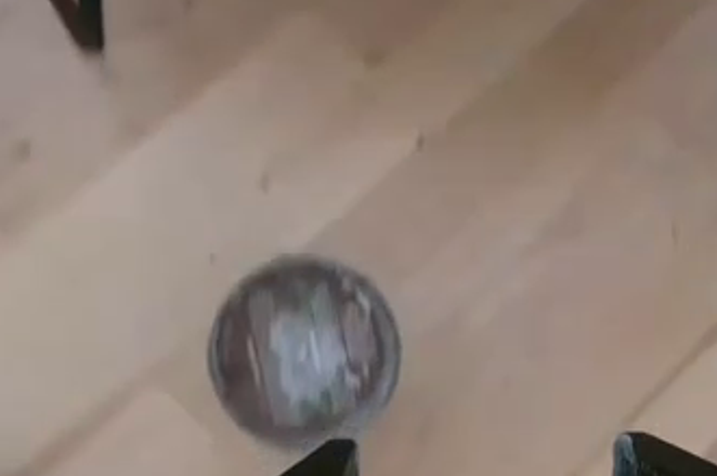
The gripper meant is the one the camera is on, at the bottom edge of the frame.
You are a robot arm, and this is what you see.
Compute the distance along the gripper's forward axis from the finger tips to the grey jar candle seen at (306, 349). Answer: 164 millimeters.
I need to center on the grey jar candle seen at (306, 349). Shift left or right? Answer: Left.
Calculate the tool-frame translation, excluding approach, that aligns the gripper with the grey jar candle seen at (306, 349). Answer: Left 55 millimeters, then down 44 millimeters.
